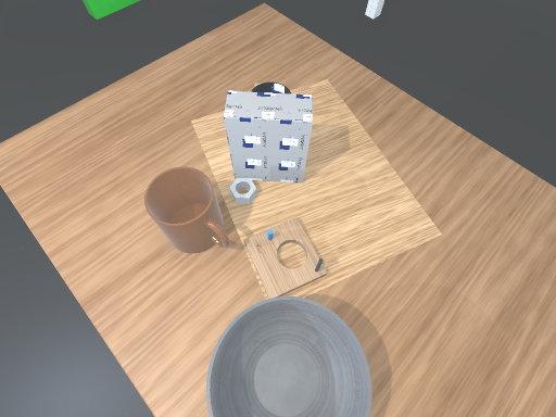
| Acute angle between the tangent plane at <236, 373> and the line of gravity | 38° |
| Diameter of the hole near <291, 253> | 1.8 inches |
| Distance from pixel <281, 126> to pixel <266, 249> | 7.2 inches |
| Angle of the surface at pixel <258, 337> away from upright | 39° |
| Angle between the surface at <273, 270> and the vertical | 90° |
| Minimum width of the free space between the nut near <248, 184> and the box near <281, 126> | 0.3 inches |
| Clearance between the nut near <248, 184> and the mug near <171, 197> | 1.2 inches |
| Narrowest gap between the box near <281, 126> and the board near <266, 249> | 2.9 inches |
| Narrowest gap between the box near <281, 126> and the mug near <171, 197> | 2.5 inches |
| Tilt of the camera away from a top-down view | 28° |
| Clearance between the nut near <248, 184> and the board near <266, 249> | 2.4 inches |
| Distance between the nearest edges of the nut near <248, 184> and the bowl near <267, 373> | 7.2 inches |
